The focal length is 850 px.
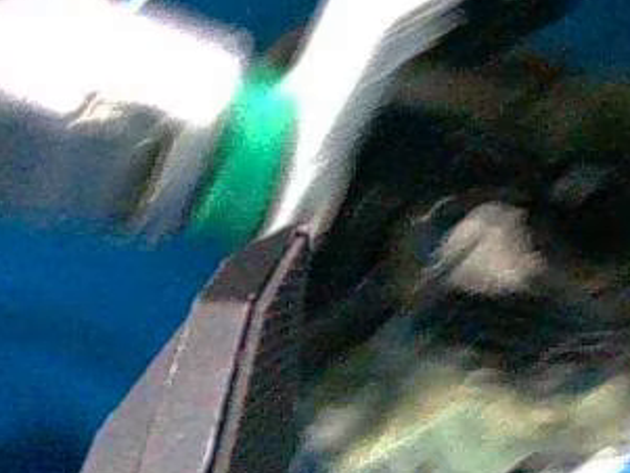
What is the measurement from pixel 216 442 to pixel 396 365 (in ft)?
0.81

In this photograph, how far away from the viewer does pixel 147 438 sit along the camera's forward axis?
0.08 metres

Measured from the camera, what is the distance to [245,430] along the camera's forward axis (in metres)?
0.08

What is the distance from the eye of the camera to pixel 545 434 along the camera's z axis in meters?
0.28

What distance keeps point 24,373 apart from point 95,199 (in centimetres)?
14.6

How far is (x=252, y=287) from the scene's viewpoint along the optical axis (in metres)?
0.09

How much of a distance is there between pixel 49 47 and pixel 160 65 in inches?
0.96

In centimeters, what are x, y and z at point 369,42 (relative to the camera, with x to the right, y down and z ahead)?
(1.3, -4.6, 19.4)

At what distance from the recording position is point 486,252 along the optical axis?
0.31m

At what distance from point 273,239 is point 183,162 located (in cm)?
10.1

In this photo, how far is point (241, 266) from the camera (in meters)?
0.10

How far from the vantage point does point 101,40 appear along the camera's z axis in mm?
195

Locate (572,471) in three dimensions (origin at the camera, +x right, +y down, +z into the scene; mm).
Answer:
(84, 76, 273)

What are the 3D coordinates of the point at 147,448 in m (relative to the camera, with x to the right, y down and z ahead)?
(-0.014, 0.018, 0.076)

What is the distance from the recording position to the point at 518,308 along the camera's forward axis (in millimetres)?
303

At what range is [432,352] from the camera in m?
0.31

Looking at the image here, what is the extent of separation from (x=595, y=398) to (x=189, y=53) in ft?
0.59

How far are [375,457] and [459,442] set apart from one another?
0.102ft
